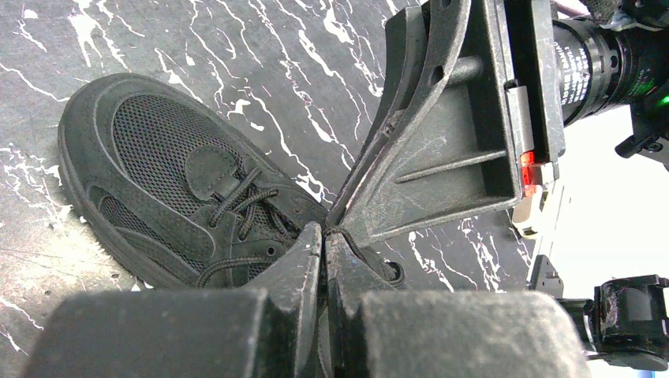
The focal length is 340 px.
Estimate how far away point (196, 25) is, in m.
0.264
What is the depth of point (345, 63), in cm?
35.5
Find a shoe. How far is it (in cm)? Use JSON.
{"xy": [196, 212], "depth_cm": 16.4}
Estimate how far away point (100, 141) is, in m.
0.154
